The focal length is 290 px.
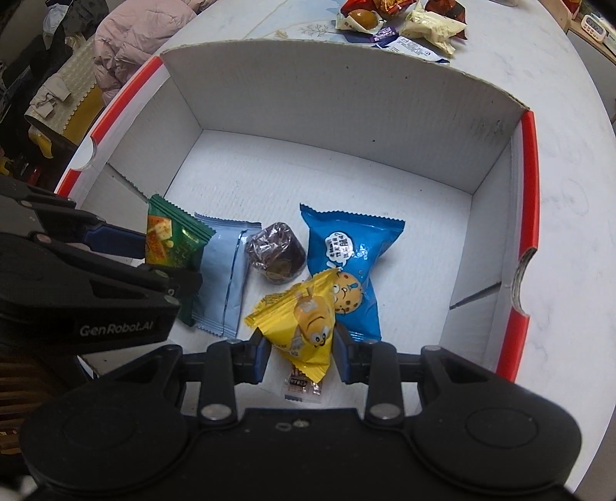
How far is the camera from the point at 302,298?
135 mm

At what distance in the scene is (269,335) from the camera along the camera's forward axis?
0.123 m

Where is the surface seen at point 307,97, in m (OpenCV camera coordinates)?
(0.004, -0.123, 0.187)

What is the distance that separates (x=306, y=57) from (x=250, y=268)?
0.159 meters

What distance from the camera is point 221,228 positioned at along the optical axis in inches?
8.17

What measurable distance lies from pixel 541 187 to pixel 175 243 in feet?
1.050

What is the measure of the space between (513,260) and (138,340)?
160 mm

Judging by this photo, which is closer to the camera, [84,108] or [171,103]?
[171,103]

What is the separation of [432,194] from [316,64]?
136 mm

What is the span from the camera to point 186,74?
0.192 meters

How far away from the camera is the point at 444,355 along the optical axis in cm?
8.2

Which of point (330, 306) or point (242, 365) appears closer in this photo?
point (242, 365)

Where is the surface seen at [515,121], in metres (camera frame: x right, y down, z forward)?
(0.128, -0.085, 0.121)

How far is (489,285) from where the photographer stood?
0.408ft

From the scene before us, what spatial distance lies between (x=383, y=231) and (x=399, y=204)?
5.5cm

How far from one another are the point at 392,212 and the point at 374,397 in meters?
0.176

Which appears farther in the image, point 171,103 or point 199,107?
point 199,107

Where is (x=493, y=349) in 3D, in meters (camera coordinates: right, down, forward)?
(0.079, 0.036, 0.096)

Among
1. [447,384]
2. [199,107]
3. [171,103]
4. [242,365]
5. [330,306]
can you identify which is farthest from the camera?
[199,107]

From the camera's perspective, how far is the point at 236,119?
0.238m

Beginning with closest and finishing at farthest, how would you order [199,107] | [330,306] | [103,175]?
[330,306] → [103,175] → [199,107]

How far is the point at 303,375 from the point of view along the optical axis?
7.43 inches

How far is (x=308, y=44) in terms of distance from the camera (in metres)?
0.142
